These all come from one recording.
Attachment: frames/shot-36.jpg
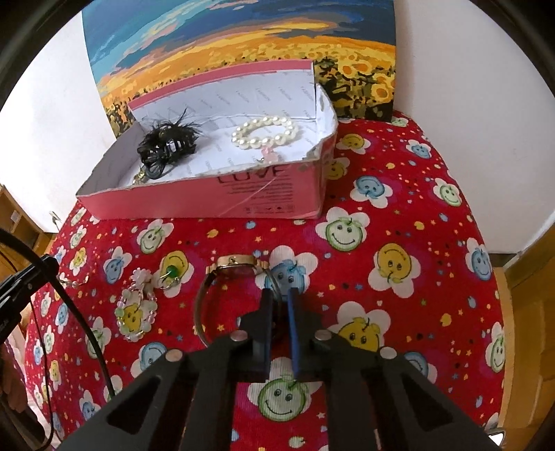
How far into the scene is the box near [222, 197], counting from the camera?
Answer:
Approximately 14.3cm.
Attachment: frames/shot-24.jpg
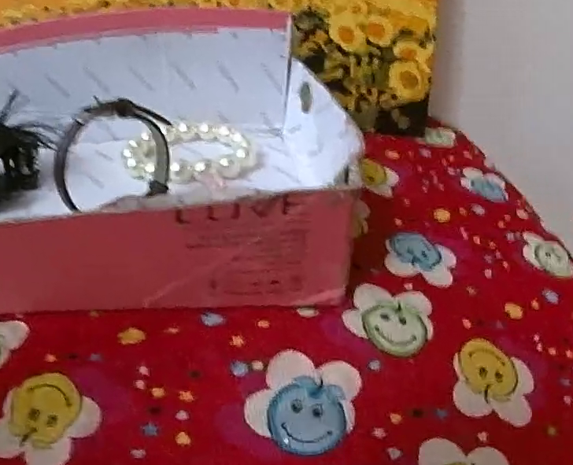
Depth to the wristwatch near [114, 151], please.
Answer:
About 28.7cm.
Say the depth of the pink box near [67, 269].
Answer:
The depth is 15.8cm.
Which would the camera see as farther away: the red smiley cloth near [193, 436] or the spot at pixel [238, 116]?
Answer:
the spot at pixel [238, 116]
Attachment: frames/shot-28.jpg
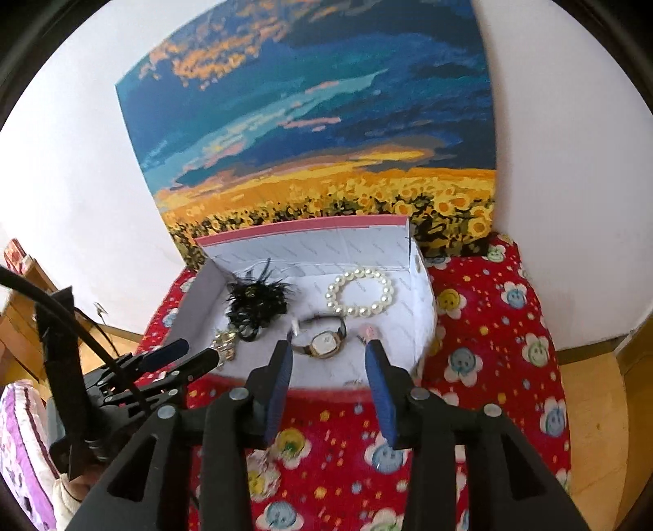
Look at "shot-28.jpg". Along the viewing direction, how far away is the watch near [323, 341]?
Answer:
Estimated at 25.3cm.
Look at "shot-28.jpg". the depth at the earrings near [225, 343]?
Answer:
27.6cm or so.
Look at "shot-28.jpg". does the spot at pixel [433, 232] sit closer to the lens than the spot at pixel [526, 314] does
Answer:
No
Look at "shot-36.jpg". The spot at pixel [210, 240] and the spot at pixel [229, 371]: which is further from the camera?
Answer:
The spot at pixel [210, 240] is further.
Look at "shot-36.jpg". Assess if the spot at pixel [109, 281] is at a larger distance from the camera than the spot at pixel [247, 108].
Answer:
No
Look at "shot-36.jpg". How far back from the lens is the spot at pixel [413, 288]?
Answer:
Depth: 11.5cm.
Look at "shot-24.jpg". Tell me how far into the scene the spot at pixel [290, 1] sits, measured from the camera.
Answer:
Somewhere near 30.2cm.
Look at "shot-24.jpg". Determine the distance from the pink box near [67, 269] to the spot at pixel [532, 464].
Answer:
It comes to 17.7cm.
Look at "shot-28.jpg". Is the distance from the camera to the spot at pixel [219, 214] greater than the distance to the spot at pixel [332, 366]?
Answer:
Yes
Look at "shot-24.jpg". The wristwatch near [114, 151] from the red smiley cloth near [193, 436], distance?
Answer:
Close to 20.6cm.
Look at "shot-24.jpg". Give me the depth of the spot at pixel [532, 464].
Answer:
13.6cm or so.
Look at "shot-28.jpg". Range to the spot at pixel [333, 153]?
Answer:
Approximately 24.6cm.
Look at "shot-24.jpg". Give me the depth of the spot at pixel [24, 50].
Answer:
Roughly 25.4cm from the viewpoint.
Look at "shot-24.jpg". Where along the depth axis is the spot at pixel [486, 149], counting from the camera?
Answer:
41.6cm, roughly.
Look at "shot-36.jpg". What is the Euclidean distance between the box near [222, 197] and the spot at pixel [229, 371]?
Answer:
About 11.3cm apart.
